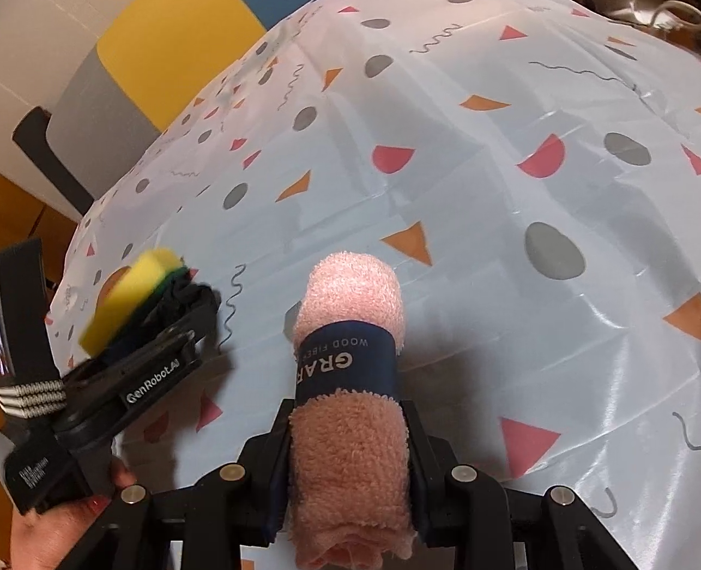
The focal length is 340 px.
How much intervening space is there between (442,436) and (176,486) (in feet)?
0.60

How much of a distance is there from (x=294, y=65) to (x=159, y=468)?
441mm

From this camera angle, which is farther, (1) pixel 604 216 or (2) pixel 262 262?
(2) pixel 262 262

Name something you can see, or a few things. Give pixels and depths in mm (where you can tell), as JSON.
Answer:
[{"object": "sponge", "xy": [130, 299], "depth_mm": 208}, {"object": "navy band", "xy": [348, 376]}]

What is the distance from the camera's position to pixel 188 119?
648mm

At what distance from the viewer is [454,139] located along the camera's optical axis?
181 millimetres

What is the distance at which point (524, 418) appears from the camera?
0.380 feet

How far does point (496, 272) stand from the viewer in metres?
0.15

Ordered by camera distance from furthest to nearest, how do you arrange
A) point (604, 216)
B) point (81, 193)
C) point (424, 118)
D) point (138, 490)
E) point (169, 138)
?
point (81, 193), point (169, 138), point (424, 118), point (604, 216), point (138, 490)

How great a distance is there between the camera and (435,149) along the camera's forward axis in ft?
0.61

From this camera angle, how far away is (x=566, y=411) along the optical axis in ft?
0.35

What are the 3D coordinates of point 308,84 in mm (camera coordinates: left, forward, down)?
(44, 314, -218)

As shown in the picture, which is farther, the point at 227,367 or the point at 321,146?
the point at 321,146

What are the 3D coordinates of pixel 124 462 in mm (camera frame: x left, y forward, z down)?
(199, 213, 149)

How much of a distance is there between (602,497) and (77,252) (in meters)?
0.81

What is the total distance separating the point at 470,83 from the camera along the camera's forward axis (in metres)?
0.20

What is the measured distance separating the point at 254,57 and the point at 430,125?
50.9cm

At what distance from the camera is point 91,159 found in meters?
0.74
